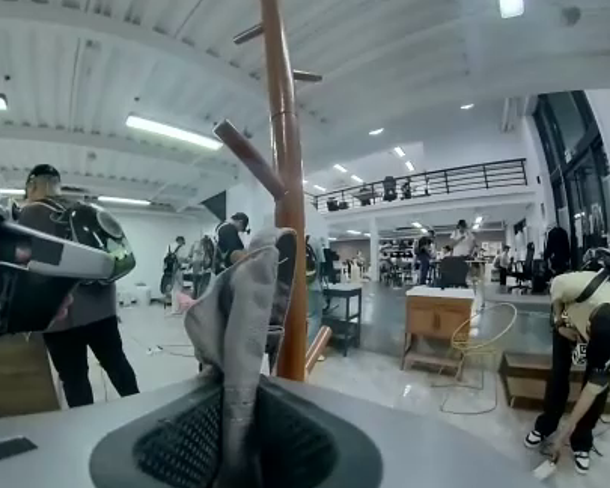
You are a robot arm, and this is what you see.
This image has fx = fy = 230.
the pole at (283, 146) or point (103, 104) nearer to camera the pole at (283, 146)
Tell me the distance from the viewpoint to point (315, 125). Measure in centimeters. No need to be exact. 320cm
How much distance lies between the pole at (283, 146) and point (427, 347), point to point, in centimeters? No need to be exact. 284cm
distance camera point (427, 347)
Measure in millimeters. 2388mm
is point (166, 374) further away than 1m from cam yes
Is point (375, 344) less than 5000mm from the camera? yes
